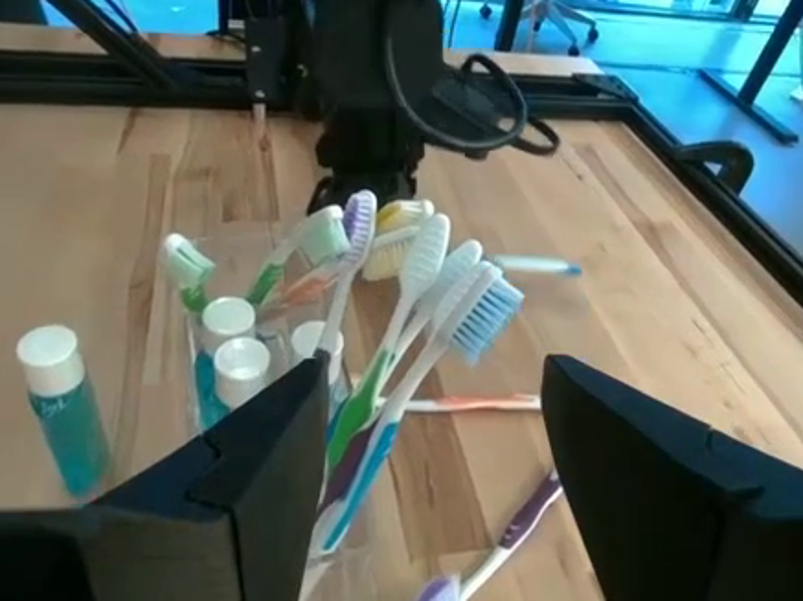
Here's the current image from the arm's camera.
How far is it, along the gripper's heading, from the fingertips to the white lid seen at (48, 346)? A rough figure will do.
Approx. 5 inches.
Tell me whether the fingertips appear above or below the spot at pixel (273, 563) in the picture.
Above.
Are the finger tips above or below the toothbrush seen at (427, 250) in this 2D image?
Below.
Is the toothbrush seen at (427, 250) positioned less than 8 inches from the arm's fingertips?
yep
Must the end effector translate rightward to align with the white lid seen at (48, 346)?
nope
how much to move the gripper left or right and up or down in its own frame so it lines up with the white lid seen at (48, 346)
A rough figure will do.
6 inches to the left; 2 inches down.
